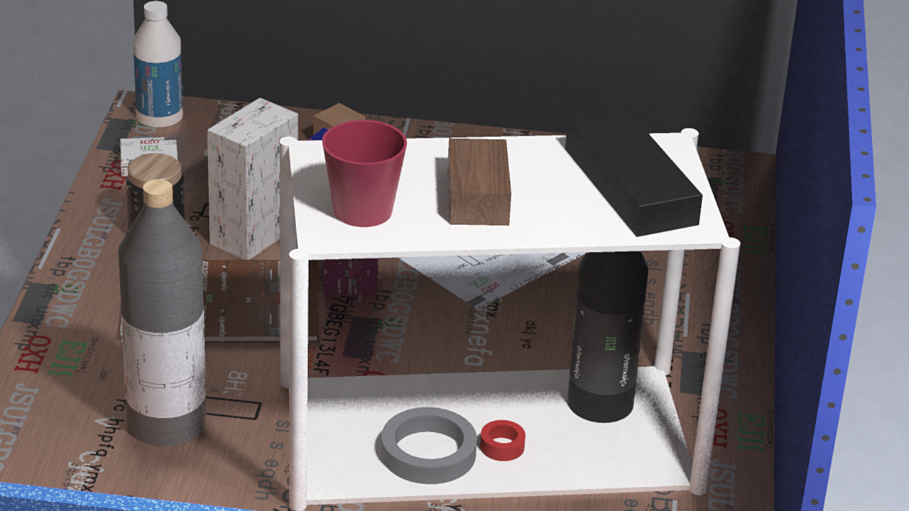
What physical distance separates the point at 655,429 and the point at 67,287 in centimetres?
73.6

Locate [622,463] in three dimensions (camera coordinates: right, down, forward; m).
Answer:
(0.185, 0.229, 2.485)

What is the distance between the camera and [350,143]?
2.294 meters

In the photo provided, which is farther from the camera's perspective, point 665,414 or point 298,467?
point 665,414

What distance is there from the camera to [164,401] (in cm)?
245.1

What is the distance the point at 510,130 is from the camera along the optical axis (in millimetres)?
3073

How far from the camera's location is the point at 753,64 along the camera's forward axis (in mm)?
3137

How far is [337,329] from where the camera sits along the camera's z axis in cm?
268.0

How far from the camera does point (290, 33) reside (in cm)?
319.9

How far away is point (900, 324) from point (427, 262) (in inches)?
62.28

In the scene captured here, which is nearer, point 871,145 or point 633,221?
point 871,145

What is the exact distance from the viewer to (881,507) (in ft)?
12.159

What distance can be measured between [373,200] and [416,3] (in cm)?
94.2

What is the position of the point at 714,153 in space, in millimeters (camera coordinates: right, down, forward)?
(350, -137, 3046)

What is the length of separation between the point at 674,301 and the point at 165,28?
0.830 metres

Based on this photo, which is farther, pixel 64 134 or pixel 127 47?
pixel 127 47

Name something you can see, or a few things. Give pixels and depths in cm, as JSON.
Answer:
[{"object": "bottle", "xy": [607, 335], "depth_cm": 247.4}, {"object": "cup", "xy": [363, 170], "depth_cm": 222.5}]

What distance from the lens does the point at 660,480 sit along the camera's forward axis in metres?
2.464
